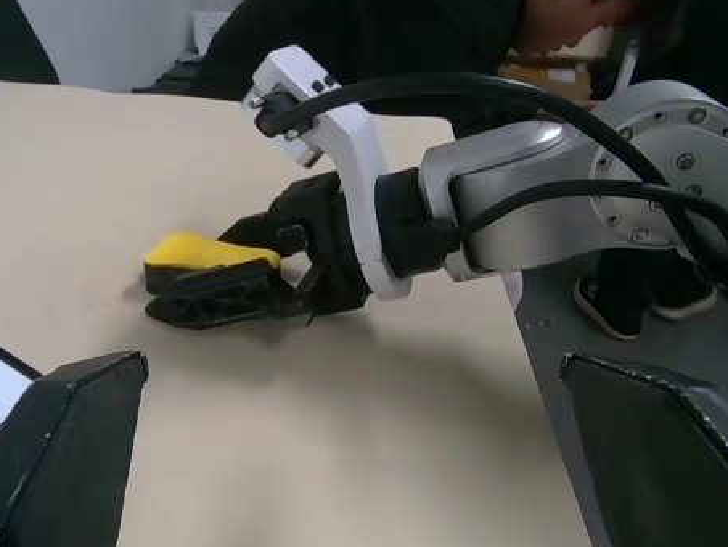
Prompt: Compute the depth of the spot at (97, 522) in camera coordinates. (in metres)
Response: Approximately 0.074 m

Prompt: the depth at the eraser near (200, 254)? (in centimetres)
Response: Approximately 33.4 cm

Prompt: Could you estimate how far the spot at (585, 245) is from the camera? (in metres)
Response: Approximately 0.288 m

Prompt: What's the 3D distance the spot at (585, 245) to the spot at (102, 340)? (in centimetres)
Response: Approximately 23.8 cm

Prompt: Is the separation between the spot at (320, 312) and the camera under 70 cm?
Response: Yes

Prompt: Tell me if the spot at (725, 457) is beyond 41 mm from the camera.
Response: Yes

